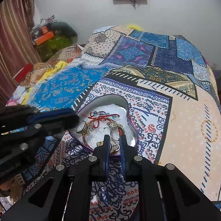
- the patchwork bedspread @ 184,119 camera distance (inches): 7
- dist the spot at 172,146 to the spot at 173,85 (inches): 6
- camera depth of the spot at 133,91 (inches): 9
